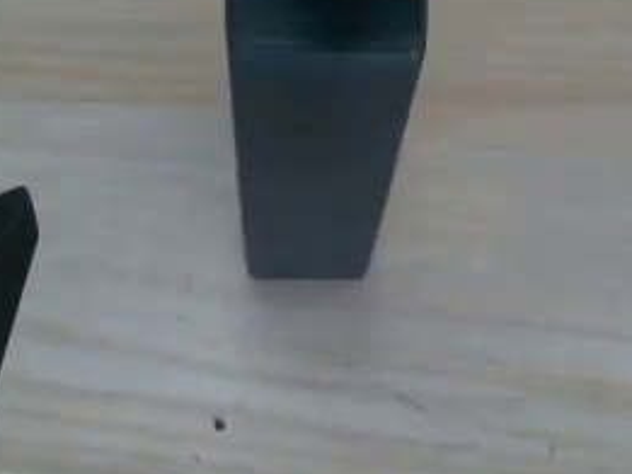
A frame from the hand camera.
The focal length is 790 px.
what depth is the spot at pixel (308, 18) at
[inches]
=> 5.0 in.
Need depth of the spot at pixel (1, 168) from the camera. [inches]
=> 8.8 in.
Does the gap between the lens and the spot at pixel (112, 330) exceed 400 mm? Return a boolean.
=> False
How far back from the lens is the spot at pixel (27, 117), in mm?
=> 231 mm.
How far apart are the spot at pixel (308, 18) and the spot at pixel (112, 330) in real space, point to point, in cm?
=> 11.0 cm.
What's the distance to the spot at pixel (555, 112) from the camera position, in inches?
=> 9.7 in.
